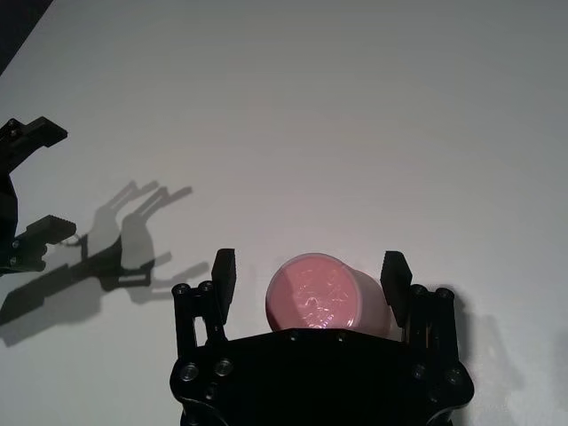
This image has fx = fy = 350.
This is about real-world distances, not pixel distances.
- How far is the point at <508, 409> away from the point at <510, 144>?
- 7.0 inches.
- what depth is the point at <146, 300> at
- 12.4 inches.
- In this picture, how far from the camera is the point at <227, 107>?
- 14.1 inches.
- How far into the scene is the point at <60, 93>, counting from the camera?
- 18.4 inches.
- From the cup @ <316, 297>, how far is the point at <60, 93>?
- 18.7 inches.
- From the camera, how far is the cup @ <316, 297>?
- 7.2 inches.
